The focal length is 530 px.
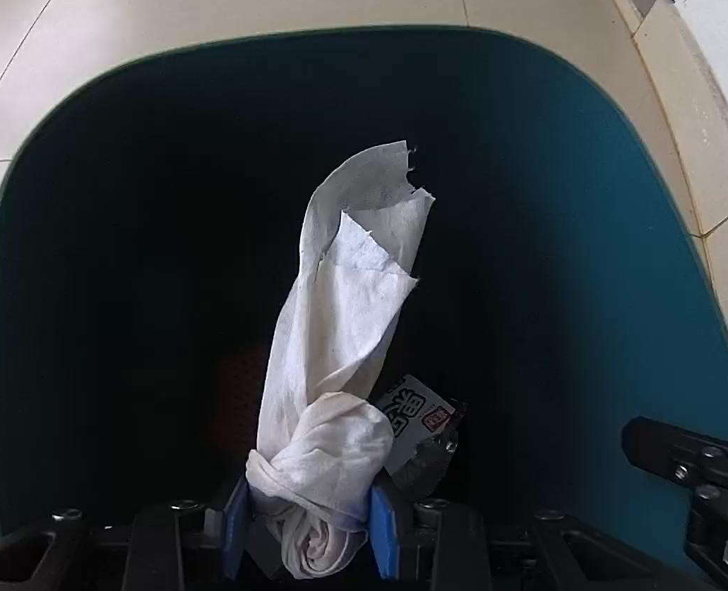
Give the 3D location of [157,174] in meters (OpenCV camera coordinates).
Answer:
(-0.086, -0.053, 0.209)

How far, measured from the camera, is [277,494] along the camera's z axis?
12.9 cm

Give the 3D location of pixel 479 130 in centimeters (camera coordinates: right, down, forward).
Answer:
(5.2, -7.4, 22.6)

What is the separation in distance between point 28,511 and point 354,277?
0.391 feet

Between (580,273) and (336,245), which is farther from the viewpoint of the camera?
(580,273)

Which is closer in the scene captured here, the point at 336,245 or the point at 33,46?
the point at 336,245

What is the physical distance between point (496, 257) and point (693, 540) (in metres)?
0.183

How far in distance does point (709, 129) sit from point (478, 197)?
48.5cm

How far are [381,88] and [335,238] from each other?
77 mm

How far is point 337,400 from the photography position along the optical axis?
0.139 metres

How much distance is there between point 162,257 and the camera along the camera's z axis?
24.6cm

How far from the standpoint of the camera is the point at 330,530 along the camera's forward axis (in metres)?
0.130

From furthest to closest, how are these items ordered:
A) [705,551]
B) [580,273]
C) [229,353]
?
[229,353]
[580,273]
[705,551]

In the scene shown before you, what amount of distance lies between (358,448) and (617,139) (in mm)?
150

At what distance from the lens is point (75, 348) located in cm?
17.1

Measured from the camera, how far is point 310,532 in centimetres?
13.2

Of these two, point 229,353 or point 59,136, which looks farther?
point 229,353

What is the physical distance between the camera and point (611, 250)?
202mm

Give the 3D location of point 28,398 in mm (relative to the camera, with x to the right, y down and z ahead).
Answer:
(-100, 29, 134)

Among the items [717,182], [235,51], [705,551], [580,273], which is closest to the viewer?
[705,551]

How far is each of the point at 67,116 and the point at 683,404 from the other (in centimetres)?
24.3

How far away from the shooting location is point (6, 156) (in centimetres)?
47.2

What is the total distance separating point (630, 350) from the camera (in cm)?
19.8
